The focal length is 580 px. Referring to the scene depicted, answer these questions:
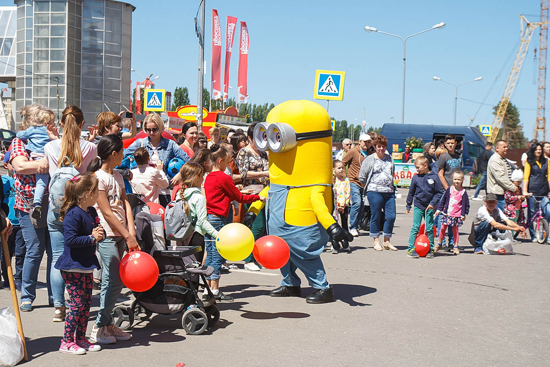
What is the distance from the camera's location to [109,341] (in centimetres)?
486

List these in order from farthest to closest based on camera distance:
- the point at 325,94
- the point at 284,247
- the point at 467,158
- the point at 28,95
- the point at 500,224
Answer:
the point at 28,95 → the point at 467,158 → the point at 325,94 → the point at 500,224 → the point at 284,247

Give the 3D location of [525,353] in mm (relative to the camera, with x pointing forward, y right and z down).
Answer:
(4840, 2100, 1423)

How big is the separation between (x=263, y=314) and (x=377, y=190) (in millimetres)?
4438

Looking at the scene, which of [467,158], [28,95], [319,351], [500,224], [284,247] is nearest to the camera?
[319,351]

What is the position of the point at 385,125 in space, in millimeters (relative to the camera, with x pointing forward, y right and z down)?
(29641, 5682, -2976)

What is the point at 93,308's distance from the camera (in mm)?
6027

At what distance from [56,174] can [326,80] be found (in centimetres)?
995

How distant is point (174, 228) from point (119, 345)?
128 cm

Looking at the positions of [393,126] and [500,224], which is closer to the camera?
[500,224]

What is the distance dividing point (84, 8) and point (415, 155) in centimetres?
3480

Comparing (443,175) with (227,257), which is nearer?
(227,257)

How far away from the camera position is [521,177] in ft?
38.7

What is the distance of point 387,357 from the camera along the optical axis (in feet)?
15.3

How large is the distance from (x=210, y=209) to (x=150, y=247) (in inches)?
49.0

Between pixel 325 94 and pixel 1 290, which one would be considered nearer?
pixel 1 290

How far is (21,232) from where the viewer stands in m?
6.55

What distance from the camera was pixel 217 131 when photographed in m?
10.6

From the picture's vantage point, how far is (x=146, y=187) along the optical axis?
269 inches

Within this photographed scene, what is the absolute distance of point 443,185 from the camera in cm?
1062

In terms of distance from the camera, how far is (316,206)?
6.12 m

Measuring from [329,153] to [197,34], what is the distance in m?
9.92

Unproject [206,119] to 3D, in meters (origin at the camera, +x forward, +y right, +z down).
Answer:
(18.94, -2.23, -2.08)
